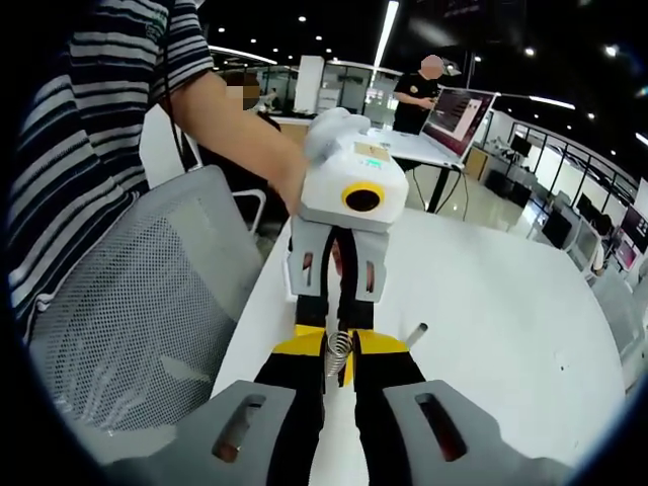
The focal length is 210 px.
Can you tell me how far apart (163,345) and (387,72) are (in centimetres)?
577.7

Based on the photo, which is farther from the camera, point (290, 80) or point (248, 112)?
point (290, 80)

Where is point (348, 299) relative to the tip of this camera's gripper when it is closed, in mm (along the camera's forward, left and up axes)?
(35, -8, 16)

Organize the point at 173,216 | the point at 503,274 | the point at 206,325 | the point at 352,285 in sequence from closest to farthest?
the point at 352,285, the point at 173,216, the point at 206,325, the point at 503,274

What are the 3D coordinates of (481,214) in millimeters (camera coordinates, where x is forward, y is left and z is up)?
(2662, -2243, 388)

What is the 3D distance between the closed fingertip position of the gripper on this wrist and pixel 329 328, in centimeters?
14.1

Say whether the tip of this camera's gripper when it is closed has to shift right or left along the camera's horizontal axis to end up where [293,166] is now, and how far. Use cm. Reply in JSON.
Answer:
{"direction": "left", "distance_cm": 4.4}

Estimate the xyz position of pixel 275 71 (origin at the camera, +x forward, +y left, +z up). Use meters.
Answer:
(3.915, 1.388, 4.119)

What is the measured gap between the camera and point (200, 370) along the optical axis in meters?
0.185

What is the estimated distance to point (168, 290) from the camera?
0.177 meters

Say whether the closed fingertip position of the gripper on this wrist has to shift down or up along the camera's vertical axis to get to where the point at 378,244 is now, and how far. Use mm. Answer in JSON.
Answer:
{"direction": "up", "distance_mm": 58}

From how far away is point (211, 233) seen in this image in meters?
0.241

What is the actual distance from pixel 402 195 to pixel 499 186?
5129 mm

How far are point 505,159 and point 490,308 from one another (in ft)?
16.831

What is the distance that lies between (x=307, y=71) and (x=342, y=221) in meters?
5.620

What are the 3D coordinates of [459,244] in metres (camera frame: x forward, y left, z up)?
(0.458, -0.307, -0.011)

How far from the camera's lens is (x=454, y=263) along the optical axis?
15.55 inches

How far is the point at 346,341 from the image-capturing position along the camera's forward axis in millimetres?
116

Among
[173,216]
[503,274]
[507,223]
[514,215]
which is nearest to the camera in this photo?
[173,216]

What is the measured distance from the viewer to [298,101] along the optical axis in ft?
14.477

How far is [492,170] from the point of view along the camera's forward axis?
359.8 centimetres

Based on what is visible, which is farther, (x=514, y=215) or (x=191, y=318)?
(x=514, y=215)

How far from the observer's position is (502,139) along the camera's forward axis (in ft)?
11.881

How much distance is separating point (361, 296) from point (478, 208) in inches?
140.75

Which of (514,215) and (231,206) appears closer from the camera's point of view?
(231,206)

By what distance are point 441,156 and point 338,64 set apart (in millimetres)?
5214

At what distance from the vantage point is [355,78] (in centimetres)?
406.7
